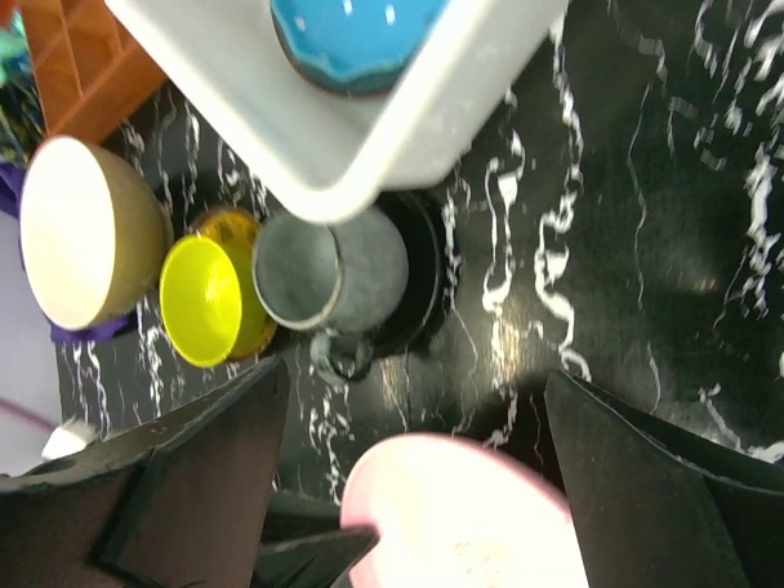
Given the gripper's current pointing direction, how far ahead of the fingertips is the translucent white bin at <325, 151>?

20.9 centimetres

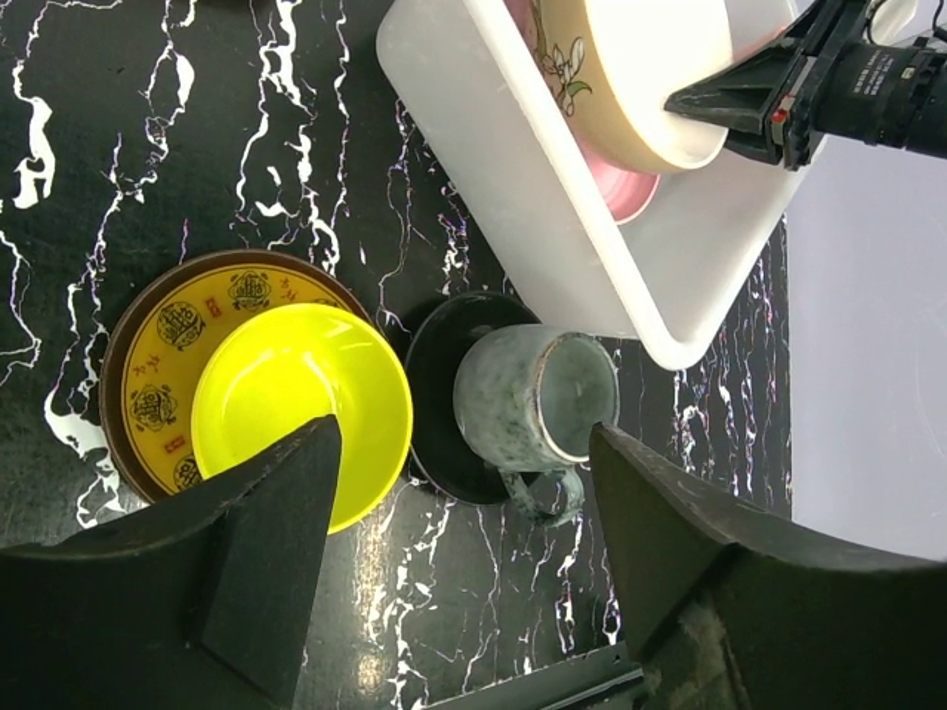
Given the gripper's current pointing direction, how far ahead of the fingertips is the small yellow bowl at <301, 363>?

12.0 centimetres

